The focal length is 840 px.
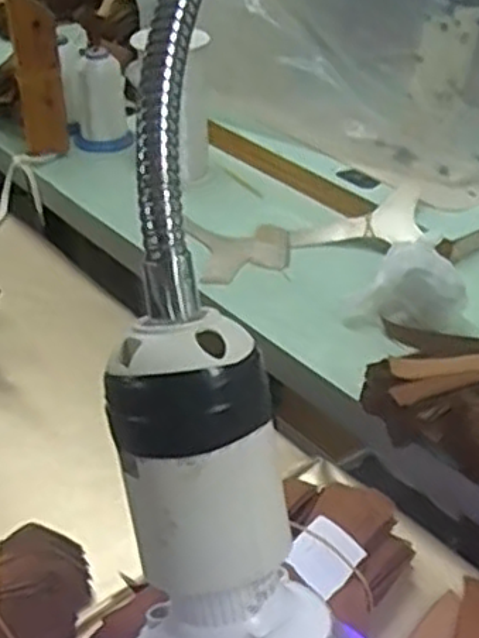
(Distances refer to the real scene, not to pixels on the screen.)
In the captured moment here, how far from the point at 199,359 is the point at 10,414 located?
546 millimetres

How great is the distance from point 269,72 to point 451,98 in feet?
0.71

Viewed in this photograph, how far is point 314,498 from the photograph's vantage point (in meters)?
0.54

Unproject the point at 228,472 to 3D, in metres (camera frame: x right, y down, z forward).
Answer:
(-0.002, 0.034, 0.184)

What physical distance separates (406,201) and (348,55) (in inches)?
7.68

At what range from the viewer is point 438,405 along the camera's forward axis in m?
0.59

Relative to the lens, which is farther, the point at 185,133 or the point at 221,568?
the point at 185,133

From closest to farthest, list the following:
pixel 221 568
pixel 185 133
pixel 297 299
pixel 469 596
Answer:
pixel 221 568
pixel 469 596
pixel 297 299
pixel 185 133

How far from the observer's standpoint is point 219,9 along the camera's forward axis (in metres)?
0.93

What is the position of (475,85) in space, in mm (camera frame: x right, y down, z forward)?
(250, -248, 891)

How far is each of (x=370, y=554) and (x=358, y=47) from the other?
58.1 centimetres

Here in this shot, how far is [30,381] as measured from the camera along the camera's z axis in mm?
722

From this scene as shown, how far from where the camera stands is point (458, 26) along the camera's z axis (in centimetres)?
84.2

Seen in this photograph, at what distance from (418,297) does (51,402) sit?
0.32 m

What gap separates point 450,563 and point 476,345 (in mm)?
174

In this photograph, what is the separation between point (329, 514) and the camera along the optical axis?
0.52 metres

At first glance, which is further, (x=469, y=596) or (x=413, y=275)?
(x=413, y=275)

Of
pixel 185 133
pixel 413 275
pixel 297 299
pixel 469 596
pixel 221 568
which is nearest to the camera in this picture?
pixel 221 568

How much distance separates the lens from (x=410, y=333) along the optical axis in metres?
0.68

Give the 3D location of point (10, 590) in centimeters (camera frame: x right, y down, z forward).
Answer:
(-13.8, 16.4, 50.3)

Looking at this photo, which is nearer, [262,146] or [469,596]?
[469,596]

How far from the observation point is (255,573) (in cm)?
19.0

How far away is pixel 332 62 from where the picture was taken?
91.4cm
